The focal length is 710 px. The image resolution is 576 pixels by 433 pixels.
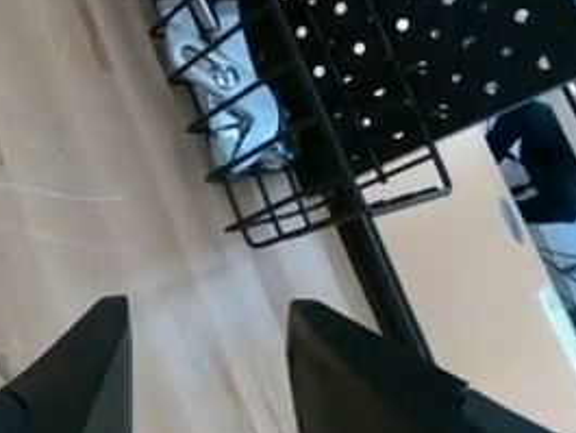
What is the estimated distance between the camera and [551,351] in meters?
0.87

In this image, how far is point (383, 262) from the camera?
0.50 metres

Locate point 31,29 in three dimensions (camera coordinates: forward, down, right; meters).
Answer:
(0.296, -0.083, -0.114)

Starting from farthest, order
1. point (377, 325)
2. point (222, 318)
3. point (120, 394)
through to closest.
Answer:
point (377, 325), point (222, 318), point (120, 394)

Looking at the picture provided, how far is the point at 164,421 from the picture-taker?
0.900 feet

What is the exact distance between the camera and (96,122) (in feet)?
1.02

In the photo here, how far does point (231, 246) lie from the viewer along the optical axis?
1.210 feet

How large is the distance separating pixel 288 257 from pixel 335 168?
0.06 metres

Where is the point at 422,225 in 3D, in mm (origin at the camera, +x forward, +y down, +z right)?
(656, 8, 113)

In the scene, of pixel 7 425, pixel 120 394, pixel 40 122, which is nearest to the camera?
pixel 7 425

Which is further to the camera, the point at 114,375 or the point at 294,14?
the point at 294,14

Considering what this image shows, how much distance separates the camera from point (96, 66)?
32.7 centimetres

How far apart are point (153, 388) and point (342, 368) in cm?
20.7

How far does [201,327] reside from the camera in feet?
1.05

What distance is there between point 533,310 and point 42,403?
876 mm

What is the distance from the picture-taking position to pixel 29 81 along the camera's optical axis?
0.28 meters

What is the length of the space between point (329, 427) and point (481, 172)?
0.90m

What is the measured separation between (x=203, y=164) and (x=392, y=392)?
0.31m

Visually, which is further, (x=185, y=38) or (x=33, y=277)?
(x=185, y=38)

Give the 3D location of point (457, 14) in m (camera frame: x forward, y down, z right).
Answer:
(0.378, -0.102, 0.082)

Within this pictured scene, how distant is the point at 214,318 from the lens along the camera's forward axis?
1.086ft
